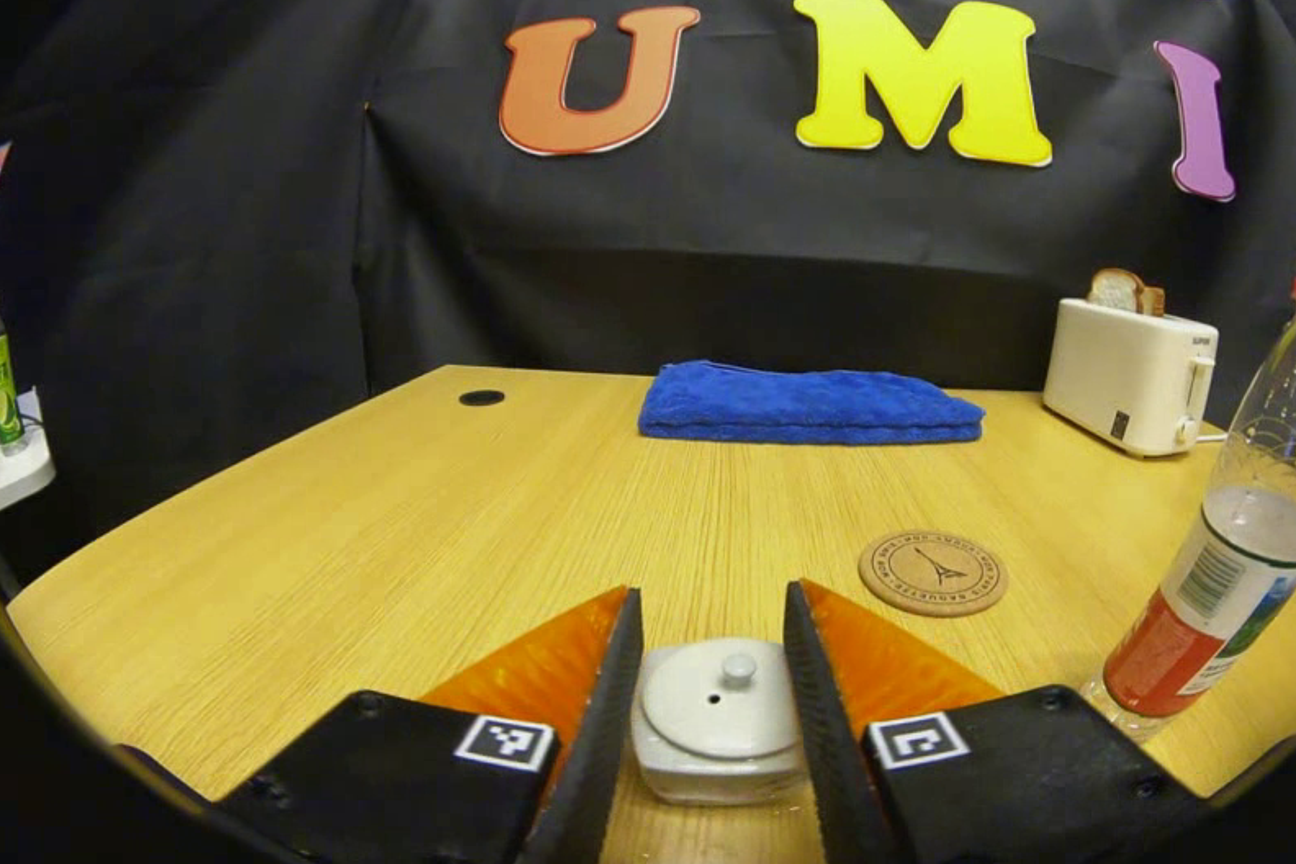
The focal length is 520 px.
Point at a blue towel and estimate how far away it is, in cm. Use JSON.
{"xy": [714, 403], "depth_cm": 49.0}
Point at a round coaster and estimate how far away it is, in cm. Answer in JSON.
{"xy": [931, 575], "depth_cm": 25.5}
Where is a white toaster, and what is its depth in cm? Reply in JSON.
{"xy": [1128, 378], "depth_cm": 40.7}
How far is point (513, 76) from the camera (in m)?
0.62
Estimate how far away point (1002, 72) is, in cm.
50.0
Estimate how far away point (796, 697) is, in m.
0.09
